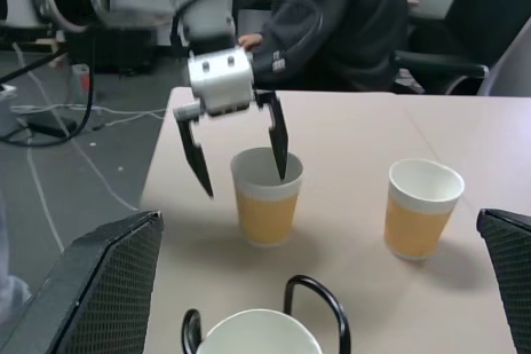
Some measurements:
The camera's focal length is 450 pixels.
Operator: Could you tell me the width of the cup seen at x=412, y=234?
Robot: about 6.0 cm
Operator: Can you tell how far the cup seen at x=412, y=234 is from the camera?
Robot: about 45.0 cm
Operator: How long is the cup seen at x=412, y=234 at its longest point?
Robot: about 10.2 cm
